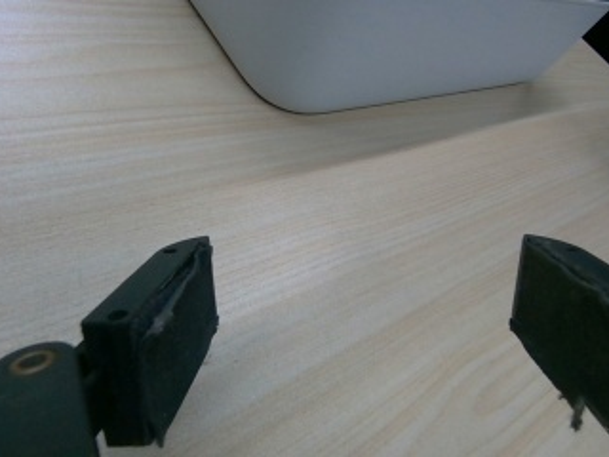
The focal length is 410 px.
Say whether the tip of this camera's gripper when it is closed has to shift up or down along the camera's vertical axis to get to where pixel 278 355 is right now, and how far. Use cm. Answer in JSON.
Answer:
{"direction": "down", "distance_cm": 3.4}

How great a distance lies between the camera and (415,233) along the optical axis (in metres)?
0.192

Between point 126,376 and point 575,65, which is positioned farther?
point 575,65

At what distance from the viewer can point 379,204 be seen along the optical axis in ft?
0.632

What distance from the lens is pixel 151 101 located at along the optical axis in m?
0.175

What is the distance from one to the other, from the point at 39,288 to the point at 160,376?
0.071 meters

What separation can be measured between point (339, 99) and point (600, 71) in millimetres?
444

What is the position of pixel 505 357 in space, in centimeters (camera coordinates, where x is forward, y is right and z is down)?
(17.0, 8.6, 5.5)

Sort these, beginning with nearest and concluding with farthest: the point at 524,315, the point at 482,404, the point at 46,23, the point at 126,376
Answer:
the point at 126,376, the point at 524,315, the point at 482,404, the point at 46,23

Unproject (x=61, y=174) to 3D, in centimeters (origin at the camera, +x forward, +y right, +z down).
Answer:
(14.3, -8.0, -1.8)

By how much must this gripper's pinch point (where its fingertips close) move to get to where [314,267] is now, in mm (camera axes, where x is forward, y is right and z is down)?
(47, -13, 7)

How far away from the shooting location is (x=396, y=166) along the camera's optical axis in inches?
8.41

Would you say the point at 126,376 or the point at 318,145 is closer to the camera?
the point at 126,376

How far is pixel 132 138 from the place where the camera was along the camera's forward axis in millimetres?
162

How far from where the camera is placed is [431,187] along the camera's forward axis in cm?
21.6

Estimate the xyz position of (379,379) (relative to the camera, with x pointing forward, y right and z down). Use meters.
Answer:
(0.143, 0.027, 0.053)

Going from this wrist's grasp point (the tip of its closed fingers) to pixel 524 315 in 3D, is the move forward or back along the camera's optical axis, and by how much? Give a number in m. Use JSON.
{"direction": "back", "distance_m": 0.024}

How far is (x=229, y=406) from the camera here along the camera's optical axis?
0.121 metres

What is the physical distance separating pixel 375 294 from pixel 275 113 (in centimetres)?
9.9

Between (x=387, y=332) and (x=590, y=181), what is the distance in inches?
9.65

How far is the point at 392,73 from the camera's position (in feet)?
0.690

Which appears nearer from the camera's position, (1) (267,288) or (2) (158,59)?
(1) (267,288)

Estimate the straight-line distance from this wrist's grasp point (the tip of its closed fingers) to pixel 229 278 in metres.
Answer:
0.054

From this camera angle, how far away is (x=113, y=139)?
6.21 inches

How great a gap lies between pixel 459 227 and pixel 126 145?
0.512 feet

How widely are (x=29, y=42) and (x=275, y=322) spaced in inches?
5.74

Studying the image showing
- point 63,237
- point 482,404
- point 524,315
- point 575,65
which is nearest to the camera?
point 524,315
